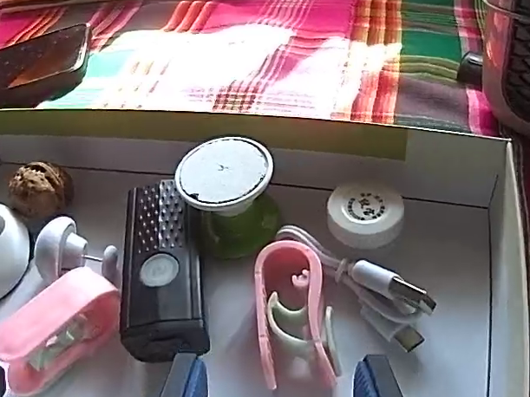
If an object sitting exactly at the photo's centre swapped places with the black remote, which way would that object move, right or left?
=> left
If the gripper is at the image centre, which way, left or right, must it move in the image to get away from the black remote?
=> right
